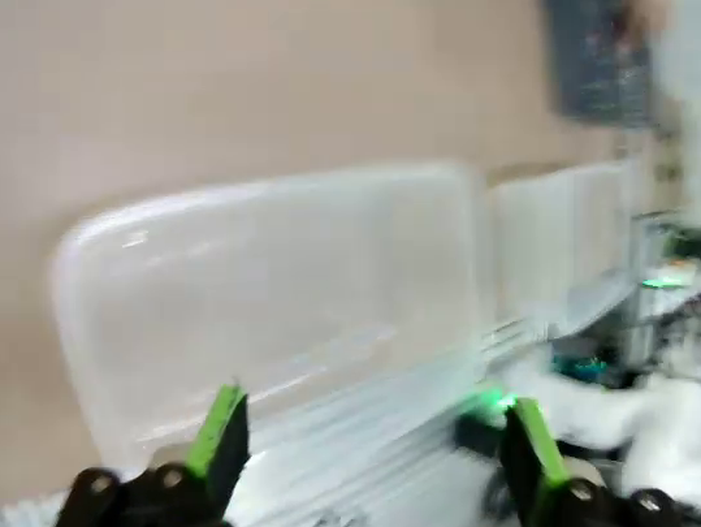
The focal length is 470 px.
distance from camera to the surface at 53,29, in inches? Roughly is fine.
10in
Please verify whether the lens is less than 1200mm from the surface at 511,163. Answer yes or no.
yes
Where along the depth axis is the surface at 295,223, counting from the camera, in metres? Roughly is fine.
0.40m
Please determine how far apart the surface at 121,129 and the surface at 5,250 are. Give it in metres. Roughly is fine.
0.12m
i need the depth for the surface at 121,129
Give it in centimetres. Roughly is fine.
30cm
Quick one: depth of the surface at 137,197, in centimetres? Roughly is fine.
31cm
